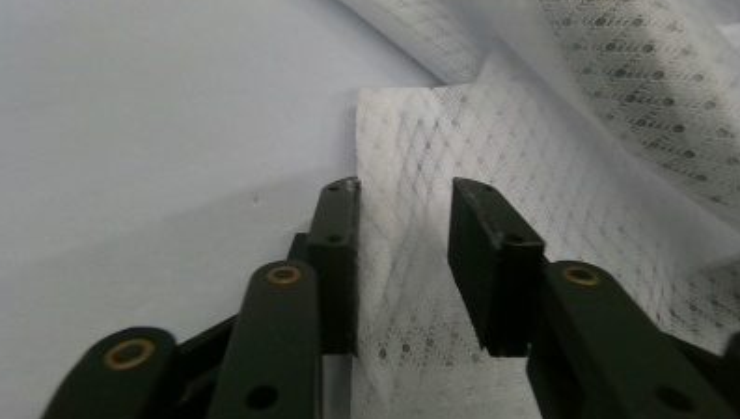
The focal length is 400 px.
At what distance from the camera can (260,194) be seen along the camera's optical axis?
0.110 meters

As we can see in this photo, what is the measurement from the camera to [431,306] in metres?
0.100

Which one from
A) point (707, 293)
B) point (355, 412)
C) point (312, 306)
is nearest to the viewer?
point (312, 306)

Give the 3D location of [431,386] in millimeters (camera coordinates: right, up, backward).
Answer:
(14, -41, -93)

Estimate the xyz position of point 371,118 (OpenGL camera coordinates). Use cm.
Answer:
(0.0, 2.7, -11.7)

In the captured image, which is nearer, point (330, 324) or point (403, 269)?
point (330, 324)

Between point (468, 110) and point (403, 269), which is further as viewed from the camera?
point (468, 110)

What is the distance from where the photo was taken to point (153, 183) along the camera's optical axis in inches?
4.07

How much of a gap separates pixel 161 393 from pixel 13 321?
0.201 ft

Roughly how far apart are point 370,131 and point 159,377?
80 mm

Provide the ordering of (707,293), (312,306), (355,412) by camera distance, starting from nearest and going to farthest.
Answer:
(312,306) → (355,412) → (707,293)

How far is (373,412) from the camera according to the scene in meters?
0.088

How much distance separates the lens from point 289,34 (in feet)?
0.423

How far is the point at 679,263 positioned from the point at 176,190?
0.157 m

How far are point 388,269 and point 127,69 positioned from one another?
9.1 cm

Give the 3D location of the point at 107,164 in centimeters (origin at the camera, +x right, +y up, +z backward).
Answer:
(-6.7, 1.1, -10.2)

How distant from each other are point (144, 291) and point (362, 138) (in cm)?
6.8

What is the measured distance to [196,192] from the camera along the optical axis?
4.17 inches

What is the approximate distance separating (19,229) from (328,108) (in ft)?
0.277

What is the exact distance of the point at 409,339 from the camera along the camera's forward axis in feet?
0.312

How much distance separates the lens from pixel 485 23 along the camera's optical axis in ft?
0.493

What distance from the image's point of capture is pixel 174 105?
0.365 feet

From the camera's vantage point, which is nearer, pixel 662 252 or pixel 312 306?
pixel 312 306
